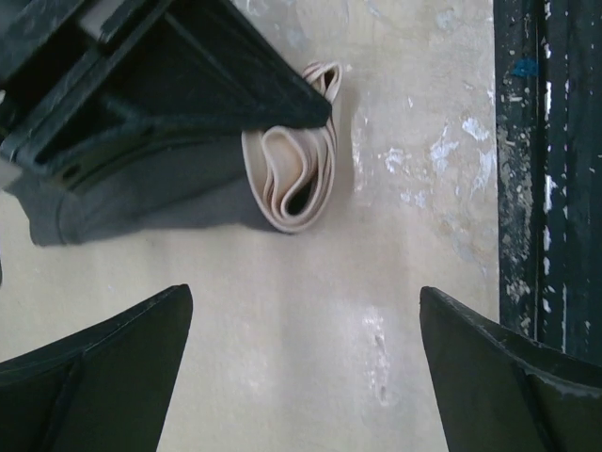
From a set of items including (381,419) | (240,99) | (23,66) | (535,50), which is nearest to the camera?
(23,66)

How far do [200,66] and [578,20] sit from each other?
17.8cm

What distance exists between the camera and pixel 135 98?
16.1cm

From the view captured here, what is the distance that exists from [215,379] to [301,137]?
0.539ft

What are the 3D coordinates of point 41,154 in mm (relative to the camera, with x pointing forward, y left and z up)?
(144, 89, 24)

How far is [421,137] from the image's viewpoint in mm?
213

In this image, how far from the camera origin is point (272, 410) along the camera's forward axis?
25.0 centimetres

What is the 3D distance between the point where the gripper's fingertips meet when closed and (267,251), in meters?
0.096

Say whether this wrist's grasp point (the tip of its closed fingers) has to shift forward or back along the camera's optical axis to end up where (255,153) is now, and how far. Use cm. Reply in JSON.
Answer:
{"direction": "forward", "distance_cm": 3.4}

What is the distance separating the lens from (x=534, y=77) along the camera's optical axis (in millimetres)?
198

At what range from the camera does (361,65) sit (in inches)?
8.61

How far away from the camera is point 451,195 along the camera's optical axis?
212 mm

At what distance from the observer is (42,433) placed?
7.2cm

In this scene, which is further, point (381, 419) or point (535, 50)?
point (381, 419)

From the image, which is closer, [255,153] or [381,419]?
[255,153]

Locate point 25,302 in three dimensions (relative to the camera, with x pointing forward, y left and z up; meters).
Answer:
(0.293, 0.192, -0.054)

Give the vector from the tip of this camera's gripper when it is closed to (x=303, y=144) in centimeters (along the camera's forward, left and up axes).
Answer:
(3.7, 0.0, 6.2)

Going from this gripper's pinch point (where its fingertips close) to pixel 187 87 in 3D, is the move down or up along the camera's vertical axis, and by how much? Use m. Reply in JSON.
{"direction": "up", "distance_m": 0.081}

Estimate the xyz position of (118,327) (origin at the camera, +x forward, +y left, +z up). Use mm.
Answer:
(104, 45, -25)

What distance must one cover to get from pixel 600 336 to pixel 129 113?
240mm

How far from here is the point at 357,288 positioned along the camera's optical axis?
22.9 centimetres

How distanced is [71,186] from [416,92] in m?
0.170

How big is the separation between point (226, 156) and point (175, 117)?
0.178 ft

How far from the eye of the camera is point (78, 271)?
27.9cm

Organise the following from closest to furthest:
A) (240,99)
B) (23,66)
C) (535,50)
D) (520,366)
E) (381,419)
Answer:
(520,366), (23,66), (240,99), (535,50), (381,419)

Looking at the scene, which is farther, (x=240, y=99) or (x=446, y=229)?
(x=446, y=229)

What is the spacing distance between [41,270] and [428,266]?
0.257 meters
